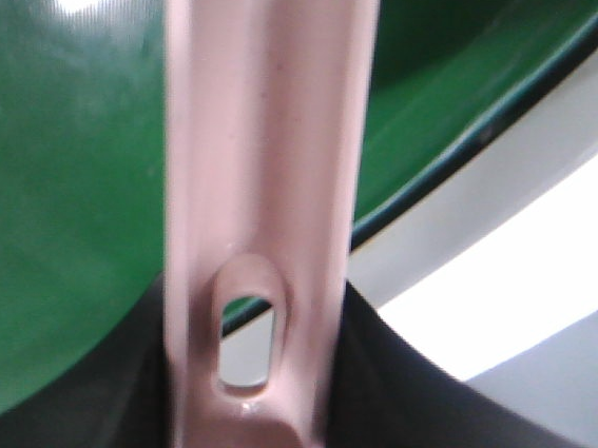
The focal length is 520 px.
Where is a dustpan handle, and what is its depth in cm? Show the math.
Pixel: (271, 20)
Endpoints: (167, 195), (353, 195)
Apparent size = 353 - 167 = 186 px
Physical size ≈ 3.5 cm
Distance from the camera = focal length * physical size / apparent size = 520 * 3.5 / 186 = 9.8 cm
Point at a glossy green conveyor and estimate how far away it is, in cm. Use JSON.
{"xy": [43, 157], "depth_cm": 20.5}
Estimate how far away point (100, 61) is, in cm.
17.9
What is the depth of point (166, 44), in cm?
17.1
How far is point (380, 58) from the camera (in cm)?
17.5
